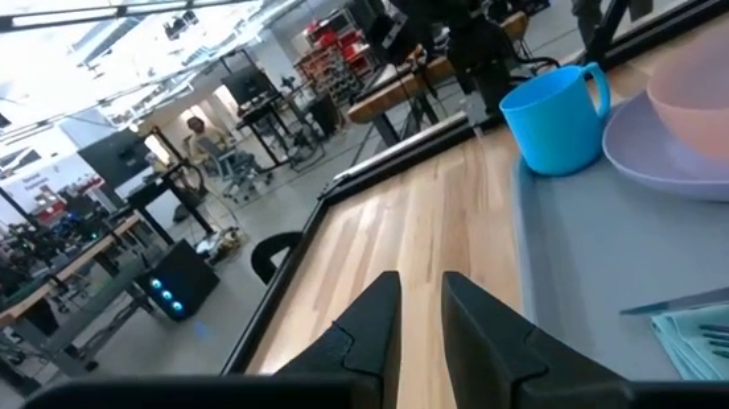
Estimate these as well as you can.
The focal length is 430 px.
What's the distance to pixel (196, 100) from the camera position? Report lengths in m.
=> 5.632
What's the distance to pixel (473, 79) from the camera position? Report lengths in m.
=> 0.689
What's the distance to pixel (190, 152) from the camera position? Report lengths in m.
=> 5.460
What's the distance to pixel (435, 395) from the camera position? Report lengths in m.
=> 0.306
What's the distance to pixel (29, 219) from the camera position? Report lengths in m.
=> 4.018
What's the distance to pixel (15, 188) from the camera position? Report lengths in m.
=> 4.198
